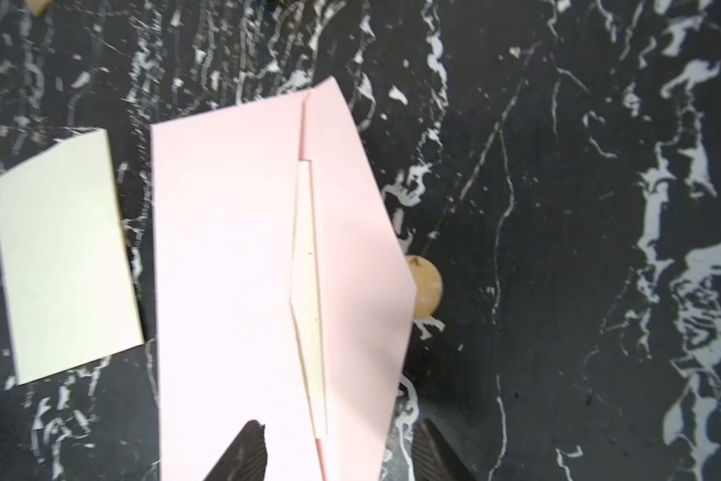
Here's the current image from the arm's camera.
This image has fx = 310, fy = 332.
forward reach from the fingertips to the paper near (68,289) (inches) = 5
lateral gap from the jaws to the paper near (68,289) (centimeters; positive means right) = -19
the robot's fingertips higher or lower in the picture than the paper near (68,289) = lower
